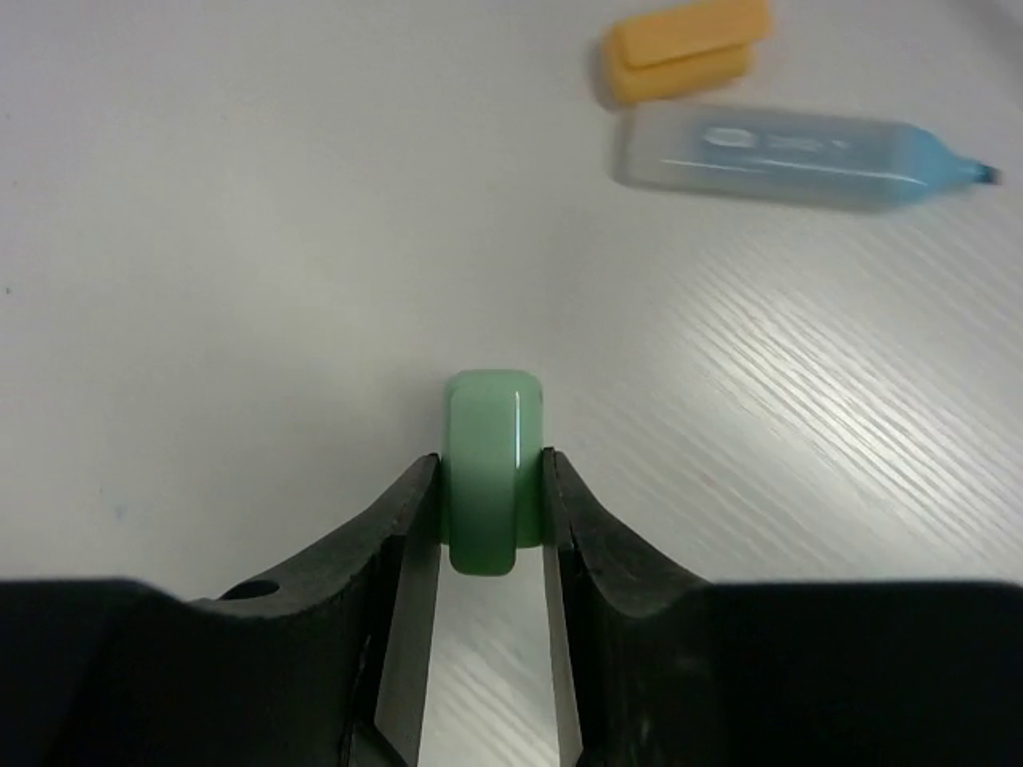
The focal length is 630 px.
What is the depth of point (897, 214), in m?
0.18
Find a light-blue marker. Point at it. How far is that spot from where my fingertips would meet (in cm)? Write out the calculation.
Where the fingertips would meet: pixel (492, 469), depth ≈ 14.9 cm
Light-blue marker: pixel (726, 151), depth ≈ 17.6 cm
Ahead = object depth − fingertip depth = 17.6 − 14.9 = 2.7 cm
Right of the fingertips ≈ 6.5 cm
Down from the fingertips ≈ -8.6 cm
Total distance = √(ahead² + right² + down²) = √(2.7² + 6.5² + (-8.6)²) = 11.1 cm
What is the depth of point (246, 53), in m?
0.20
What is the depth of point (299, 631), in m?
0.05
